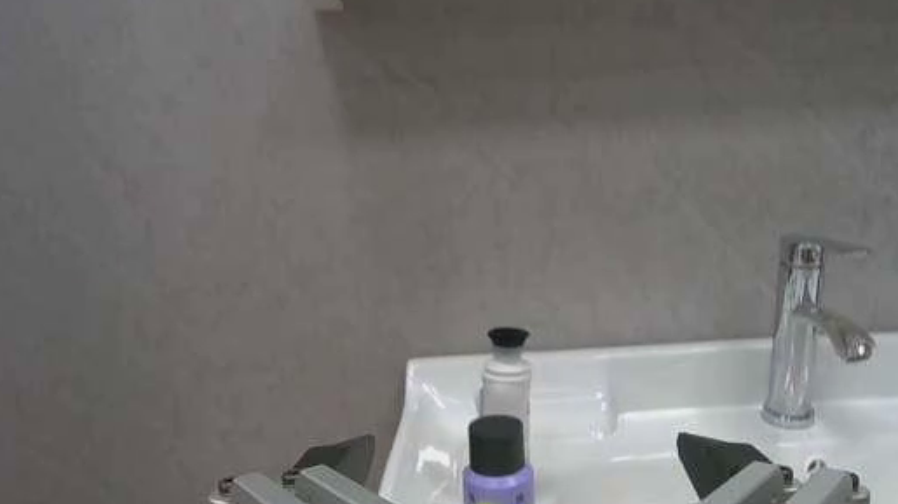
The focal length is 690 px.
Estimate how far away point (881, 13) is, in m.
0.69
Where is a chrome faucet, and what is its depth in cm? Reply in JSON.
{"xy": [801, 316], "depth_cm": 65.0}
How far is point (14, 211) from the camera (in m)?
0.71
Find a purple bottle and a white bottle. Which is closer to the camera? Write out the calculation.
Purple bottle: pixel (499, 475), depth ≈ 40.5 cm
White bottle: pixel (508, 374), depth ≈ 52.2 cm
Depths: 40.5 < 52.2
Closer: purple bottle
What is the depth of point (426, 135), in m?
0.70
